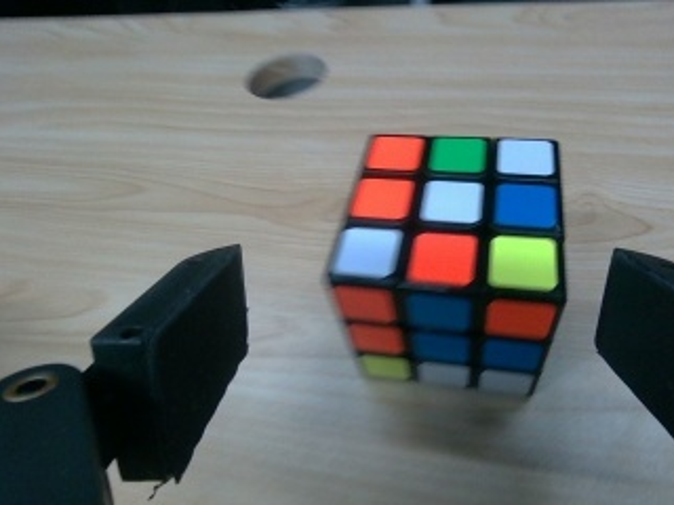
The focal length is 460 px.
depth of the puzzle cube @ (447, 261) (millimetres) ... 106
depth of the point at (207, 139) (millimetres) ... 256
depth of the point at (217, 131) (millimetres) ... 258
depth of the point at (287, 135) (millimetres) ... 244
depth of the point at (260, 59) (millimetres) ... 301
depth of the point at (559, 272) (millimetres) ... 99
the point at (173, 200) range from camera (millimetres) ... 228
